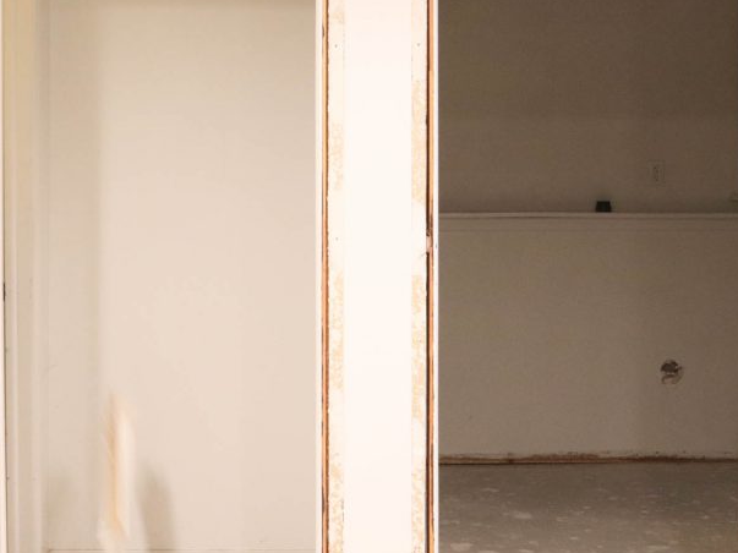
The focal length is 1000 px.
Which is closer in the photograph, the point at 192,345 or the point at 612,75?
the point at 192,345

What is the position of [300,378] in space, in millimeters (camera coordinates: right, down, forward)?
(-242, 360, 3496)

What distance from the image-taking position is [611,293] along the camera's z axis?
529 cm

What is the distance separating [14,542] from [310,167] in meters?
1.62

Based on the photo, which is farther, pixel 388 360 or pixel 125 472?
pixel 125 472

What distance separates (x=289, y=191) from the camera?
3.48 meters

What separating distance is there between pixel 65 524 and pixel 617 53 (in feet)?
12.1

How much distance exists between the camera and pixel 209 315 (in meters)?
3.48

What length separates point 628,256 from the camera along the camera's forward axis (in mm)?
5305

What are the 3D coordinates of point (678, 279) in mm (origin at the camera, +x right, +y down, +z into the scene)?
(1622, 17, 5338)

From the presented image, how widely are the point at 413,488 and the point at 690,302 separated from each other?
3247mm

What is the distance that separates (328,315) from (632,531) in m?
2.13

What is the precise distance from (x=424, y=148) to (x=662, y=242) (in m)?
3.14

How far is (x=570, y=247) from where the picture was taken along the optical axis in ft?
17.4

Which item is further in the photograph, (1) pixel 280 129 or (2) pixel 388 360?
(1) pixel 280 129

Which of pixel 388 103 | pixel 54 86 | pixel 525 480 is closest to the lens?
pixel 388 103

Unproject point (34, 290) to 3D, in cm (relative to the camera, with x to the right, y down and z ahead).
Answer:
(-113, 5, 331)

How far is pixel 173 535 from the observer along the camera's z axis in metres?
3.50

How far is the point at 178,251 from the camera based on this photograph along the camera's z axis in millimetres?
3474

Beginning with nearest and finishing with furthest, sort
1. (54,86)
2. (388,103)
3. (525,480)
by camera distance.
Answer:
1. (388,103)
2. (54,86)
3. (525,480)

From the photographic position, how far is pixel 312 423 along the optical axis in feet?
11.4

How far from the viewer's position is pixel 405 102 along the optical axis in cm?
252

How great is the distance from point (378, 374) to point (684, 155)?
3.49m
